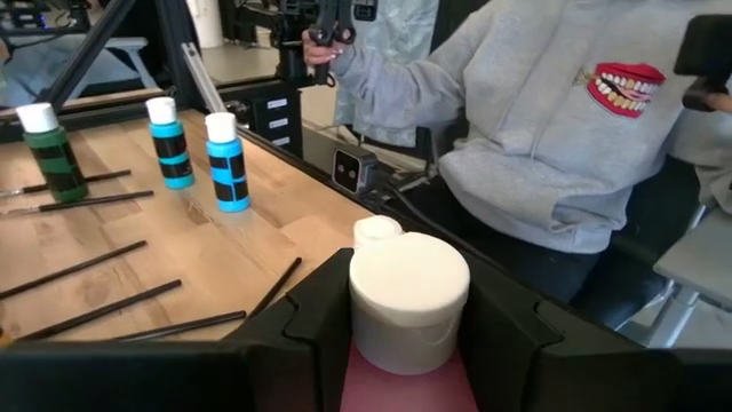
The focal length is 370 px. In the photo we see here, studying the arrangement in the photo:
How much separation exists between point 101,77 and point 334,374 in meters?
2.256

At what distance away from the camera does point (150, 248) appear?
338 millimetres

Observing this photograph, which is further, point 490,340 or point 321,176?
point 321,176

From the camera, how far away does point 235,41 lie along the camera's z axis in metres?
5.039

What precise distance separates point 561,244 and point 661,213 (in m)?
0.231

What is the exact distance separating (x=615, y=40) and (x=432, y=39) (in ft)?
4.811

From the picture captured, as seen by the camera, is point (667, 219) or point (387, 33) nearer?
point (667, 219)

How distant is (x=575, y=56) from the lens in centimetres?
53.8

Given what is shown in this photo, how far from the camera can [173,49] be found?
621 millimetres

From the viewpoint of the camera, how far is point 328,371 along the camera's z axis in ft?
0.232

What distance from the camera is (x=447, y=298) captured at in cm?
7.6

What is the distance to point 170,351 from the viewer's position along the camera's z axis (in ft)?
0.114

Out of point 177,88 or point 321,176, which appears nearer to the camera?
point 321,176

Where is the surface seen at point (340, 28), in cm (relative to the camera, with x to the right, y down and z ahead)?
(-5.1, -32.8, 66.7)

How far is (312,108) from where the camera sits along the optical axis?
310.0 cm

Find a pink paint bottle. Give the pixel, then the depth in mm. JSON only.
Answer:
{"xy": [403, 309], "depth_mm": 74}

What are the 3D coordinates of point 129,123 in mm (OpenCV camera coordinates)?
(-394, -143, 607)

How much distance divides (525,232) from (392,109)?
0.403 m
